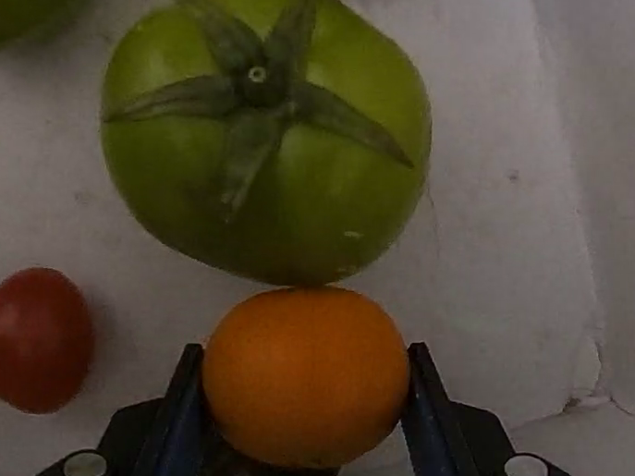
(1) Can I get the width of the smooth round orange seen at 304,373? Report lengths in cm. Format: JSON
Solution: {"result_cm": 3.8}
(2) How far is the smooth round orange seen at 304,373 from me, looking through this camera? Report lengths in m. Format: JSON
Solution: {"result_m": 0.095}
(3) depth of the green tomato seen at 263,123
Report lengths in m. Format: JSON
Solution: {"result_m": 0.088}
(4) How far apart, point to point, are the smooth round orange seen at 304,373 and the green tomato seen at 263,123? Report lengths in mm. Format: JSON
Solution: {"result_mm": 42}
